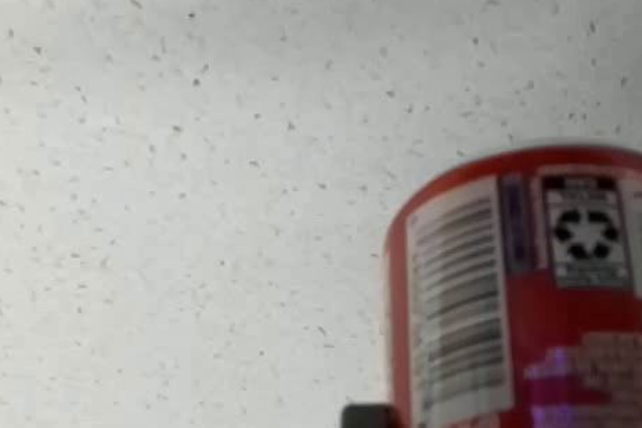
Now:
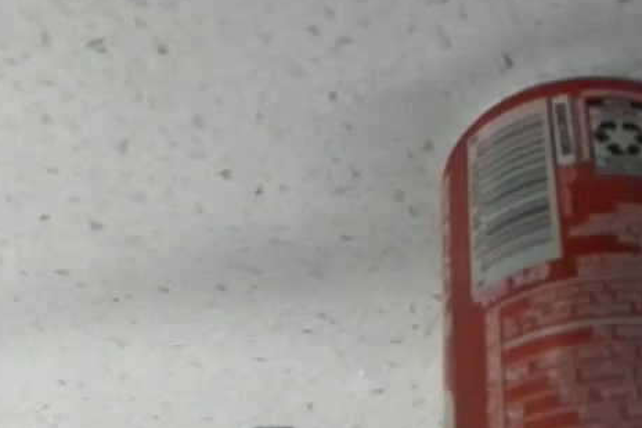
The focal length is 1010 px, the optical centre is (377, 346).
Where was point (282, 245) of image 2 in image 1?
[414, 156]
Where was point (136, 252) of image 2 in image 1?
[310, 151]
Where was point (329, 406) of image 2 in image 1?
hidden
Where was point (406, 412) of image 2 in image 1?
hidden
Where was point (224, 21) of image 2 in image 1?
out of view
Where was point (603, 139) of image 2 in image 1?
moved
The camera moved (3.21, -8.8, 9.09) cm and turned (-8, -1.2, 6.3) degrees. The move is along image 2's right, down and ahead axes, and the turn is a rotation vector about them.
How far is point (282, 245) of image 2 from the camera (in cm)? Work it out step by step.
In image 1: (414, 156)
Lens distortion: small
With the camera's turn undone = (414, 156) rotated by (8, 1.2, -6.3) degrees = (407, 1)
Disparity in y = 1 - 245 = -244 px
Pixels from centre = 1 - 346 = -345 px
Depth = (focal length × move down - pixels from centre × move ahead) / disparity = (1010 × (-8.8) - (-345) × 9.09) / (-244) = (-8888 - (-3136.05)) / (-244) = -5751.95 / (-244) = 23.6 cm
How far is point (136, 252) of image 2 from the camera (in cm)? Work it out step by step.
In image 1: (310, 151)
Lens distortion: small
With the camera's turn undone = (310, 151) rotated by (8, 1.2, -6.3) degrees = (299, 8)
Disparity in y = 8 - 252 = -244 px
Pixels from centre = 8 - 346 = -338 px
Depth = (focal length × move down - pixels from centre × move ahead) / disparity = (1010 × (-8.8) - (-338) × 9.09) / (-244) = (-8888 - (-3072.42)) / (-244) = -5815.58 / (-244) = 23.8 cm
